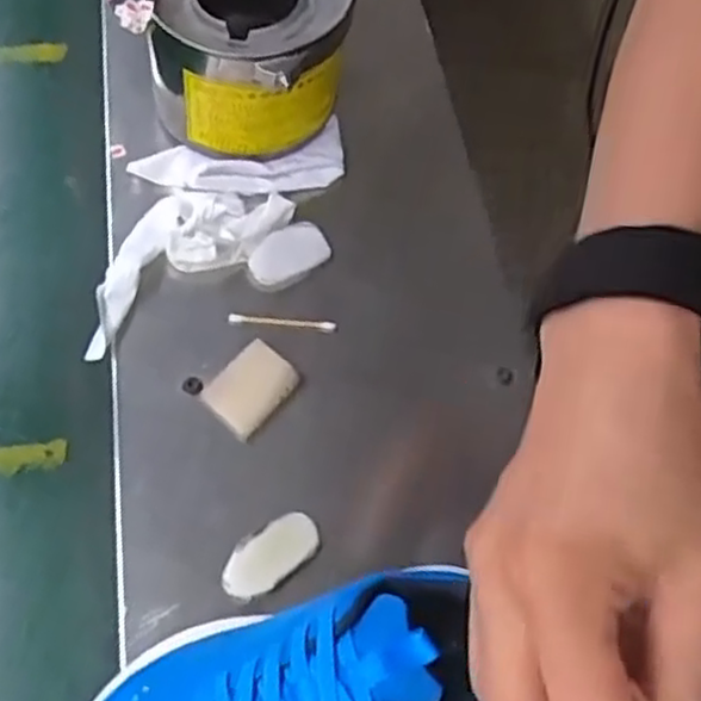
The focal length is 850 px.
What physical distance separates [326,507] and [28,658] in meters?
0.191

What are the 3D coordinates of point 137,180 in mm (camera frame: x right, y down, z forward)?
(-151, -121, 587)

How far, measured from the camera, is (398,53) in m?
0.704

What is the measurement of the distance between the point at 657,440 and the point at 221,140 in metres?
0.421

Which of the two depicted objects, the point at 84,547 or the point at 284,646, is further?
the point at 84,547

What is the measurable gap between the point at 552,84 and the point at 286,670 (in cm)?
165.3

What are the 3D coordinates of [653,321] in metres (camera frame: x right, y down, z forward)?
(0.085, -0.009, 0.252)

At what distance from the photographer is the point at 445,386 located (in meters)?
0.574

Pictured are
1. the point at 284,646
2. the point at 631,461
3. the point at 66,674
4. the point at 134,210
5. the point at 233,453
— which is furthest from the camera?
the point at 134,210

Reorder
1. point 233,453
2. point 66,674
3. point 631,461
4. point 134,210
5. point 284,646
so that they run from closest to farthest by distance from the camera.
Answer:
point 631,461, point 284,646, point 66,674, point 233,453, point 134,210

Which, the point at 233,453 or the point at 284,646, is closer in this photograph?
the point at 284,646

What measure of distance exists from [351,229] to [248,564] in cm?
23.9

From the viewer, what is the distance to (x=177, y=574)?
49.3 cm

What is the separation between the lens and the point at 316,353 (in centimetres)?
55.4

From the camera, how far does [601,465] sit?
0.238 meters

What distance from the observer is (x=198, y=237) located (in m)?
0.555

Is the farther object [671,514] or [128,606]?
[128,606]

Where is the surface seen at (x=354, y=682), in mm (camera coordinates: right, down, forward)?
(1, 142, 384)

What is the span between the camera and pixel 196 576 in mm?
496

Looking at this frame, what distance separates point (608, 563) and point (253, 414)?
32.1cm

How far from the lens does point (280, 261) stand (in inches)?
22.59

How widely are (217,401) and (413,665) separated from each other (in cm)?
21.5

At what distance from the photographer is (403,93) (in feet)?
2.261
